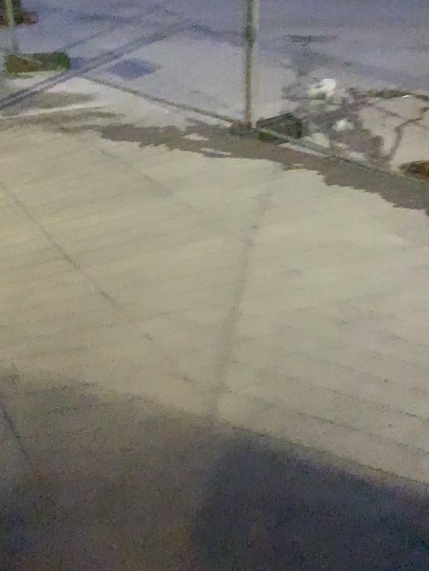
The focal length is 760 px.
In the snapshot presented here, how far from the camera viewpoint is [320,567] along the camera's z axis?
1836 mm

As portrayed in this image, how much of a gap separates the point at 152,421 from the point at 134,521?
1.50 ft

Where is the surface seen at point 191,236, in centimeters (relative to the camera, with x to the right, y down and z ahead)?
(-12, -25, 391)

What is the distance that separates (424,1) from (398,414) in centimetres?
287

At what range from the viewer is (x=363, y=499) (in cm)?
205

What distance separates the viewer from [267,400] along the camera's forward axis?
8.24 feet

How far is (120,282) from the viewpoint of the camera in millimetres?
3411

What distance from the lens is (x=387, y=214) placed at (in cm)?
414

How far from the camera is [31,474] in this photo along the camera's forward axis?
218 cm

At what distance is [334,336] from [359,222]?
1.30 meters

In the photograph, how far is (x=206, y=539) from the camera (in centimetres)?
193

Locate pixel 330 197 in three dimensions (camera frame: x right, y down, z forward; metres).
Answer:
(0.69, -0.52, 4.42)

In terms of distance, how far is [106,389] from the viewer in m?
2.60

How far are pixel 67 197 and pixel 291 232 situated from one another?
4.75ft

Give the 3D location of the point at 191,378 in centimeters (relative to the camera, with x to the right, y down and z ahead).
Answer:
(-8, 32, 264)

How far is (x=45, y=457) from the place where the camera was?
88.9 inches
